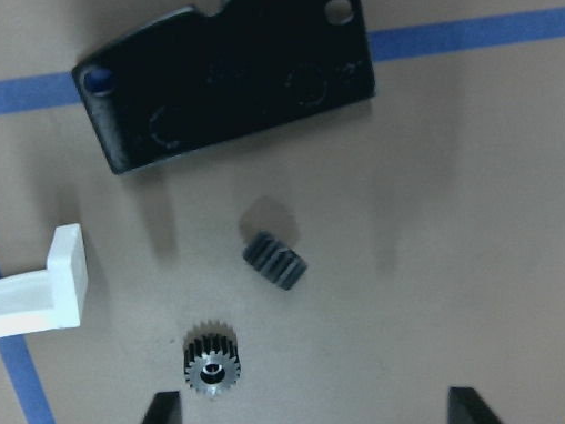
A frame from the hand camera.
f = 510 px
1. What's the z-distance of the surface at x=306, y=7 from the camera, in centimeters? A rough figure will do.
15 centimeters.
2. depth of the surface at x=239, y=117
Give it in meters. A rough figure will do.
0.16 meters.
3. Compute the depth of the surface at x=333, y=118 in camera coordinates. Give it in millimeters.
179 millimeters.
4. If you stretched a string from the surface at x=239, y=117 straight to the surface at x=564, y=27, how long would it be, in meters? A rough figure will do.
0.12 meters.
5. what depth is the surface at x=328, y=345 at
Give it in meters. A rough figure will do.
0.21 meters.
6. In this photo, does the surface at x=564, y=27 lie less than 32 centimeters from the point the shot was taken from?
Yes.
